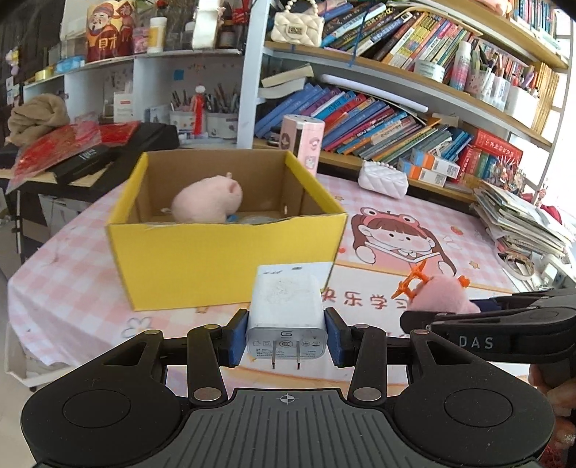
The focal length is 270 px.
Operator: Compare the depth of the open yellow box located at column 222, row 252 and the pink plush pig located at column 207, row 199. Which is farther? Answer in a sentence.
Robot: Ranking the open yellow box located at column 222, row 252 and the pink plush pig located at column 207, row 199 by depth, the farther comes out as the pink plush pig.
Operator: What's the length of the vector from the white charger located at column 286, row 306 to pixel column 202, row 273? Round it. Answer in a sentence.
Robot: The vector from the white charger located at column 286, row 306 to pixel column 202, row 273 has a length of 16 centimetres.
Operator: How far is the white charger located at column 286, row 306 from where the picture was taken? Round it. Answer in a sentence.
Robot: Judging by eye, the white charger located at column 286, row 306 is 13 centimetres from the camera.
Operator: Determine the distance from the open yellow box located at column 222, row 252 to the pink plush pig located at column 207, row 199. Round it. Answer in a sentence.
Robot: Going straight from the open yellow box located at column 222, row 252 to the pink plush pig located at column 207, row 199 covers 13 centimetres.
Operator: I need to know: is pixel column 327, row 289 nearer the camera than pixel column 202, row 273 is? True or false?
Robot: false
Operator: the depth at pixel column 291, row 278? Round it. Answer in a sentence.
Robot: The distance from the camera to pixel column 291, row 278 comes out to 15 centimetres.
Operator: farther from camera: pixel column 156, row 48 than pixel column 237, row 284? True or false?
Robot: true
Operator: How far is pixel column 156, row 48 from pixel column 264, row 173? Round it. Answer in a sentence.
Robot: Between pixel column 156, row 48 and pixel column 264, row 173, the distance is 63 centimetres.
